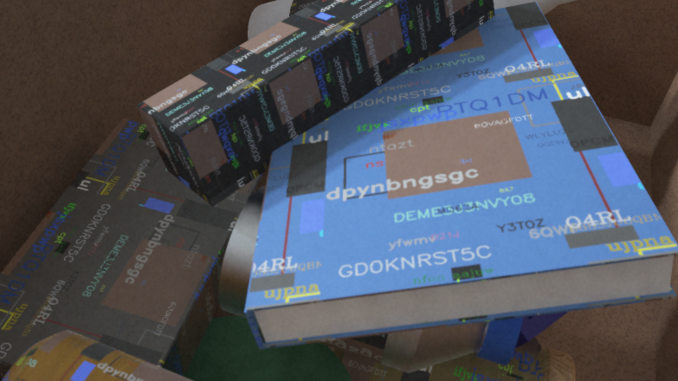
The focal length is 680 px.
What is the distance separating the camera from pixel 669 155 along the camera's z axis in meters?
0.529

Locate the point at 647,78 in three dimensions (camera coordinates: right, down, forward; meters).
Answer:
(0.265, -0.096, 0.586)

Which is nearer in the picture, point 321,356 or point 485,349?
point 485,349

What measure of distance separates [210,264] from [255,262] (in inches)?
4.35

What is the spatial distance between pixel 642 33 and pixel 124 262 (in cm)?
45.2

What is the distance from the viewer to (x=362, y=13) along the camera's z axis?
318 millimetres

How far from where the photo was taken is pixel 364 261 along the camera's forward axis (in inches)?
9.23

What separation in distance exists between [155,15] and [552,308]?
0.341 metres

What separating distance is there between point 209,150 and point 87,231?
0.384 feet

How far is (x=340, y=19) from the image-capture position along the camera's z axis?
318mm

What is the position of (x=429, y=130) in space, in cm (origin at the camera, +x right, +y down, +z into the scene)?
(3.9, -2.6, 29.2)

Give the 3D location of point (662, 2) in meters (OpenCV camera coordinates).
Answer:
(0.256, -0.149, 0.541)

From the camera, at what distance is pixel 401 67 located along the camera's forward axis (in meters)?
0.337

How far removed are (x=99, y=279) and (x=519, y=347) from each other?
0.215 metres

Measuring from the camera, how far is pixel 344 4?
329 millimetres

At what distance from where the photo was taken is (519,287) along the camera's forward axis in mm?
222

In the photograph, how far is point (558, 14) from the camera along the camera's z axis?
0.574 m

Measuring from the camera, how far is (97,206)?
371mm

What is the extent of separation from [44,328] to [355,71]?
7.51 inches
